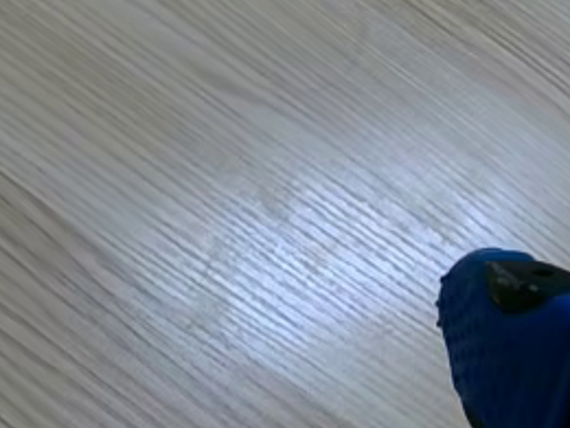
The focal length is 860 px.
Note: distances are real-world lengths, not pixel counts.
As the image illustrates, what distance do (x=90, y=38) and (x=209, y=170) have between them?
6.8 centimetres

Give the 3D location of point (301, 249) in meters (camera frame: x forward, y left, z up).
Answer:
(0.322, -0.006, -0.013)

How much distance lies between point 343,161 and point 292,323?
70mm

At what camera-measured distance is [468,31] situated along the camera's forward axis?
382mm

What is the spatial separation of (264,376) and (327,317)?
0.034m

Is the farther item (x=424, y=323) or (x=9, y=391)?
(x=424, y=323)

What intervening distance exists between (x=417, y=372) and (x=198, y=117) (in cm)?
12.6

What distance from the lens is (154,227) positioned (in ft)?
1.006

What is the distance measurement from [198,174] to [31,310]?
0.261 ft

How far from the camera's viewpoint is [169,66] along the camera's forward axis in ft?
1.086

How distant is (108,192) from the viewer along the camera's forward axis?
0.306 meters

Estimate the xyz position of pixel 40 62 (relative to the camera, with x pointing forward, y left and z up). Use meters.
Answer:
(0.314, 0.091, 0.056)

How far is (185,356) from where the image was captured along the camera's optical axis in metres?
0.294

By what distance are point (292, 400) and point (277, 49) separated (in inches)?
5.50

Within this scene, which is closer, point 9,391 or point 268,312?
point 9,391

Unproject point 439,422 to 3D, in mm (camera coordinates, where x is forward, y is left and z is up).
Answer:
(316, -56, -76)

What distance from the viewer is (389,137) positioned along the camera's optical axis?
1.151ft

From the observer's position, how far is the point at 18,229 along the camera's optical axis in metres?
0.291

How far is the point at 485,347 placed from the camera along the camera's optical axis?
11.1 centimetres

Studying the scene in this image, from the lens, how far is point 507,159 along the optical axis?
365mm
